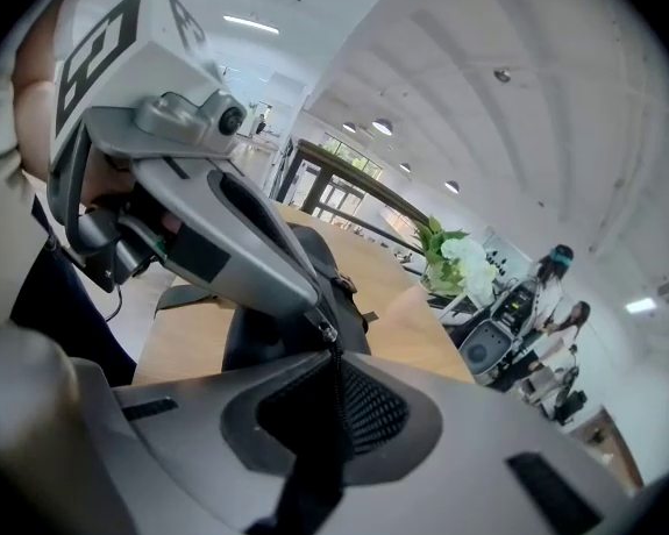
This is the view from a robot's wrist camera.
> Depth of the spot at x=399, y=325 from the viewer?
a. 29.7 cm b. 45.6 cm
b.
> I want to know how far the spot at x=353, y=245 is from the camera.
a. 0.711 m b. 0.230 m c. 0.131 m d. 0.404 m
a.
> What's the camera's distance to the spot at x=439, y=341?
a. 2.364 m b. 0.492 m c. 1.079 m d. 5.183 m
b.
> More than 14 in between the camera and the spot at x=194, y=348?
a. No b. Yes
a.
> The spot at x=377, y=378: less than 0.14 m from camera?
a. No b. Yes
b.
